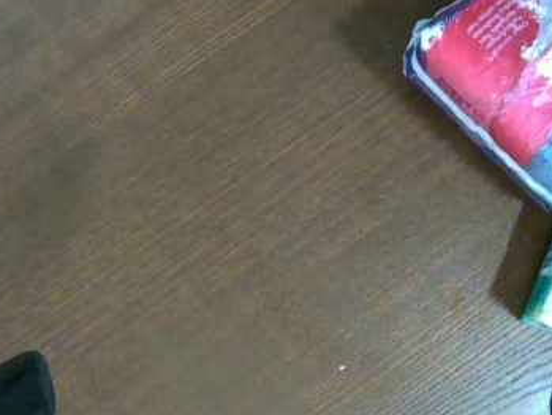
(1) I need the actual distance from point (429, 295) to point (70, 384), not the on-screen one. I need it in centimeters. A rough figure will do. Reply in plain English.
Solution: As the crow flies, point (429, 295) to point (70, 384) is 20cm.
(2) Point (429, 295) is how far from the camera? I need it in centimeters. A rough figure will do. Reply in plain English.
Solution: From the lens, point (429, 295) is about 29cm away.
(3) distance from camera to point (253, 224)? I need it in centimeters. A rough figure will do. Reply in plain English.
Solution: Looking through the camera, point (253, 224) is about 30cm away.
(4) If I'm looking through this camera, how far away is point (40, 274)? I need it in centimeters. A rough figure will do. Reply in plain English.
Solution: Point (40, 274) is at a depth of 30cm.
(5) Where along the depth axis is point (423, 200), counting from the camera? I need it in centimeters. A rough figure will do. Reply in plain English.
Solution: In this image, the depth of point (423, 200) is roughly 30cm.
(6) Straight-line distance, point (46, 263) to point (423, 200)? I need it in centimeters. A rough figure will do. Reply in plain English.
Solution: The direct distance between point (46, 263) and point (423, 200) works out to 22cm.
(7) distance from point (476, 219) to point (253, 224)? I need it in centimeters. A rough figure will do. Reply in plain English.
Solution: The real-world distance between point (476, 219) and point (253, 224) is approximately 13cm.
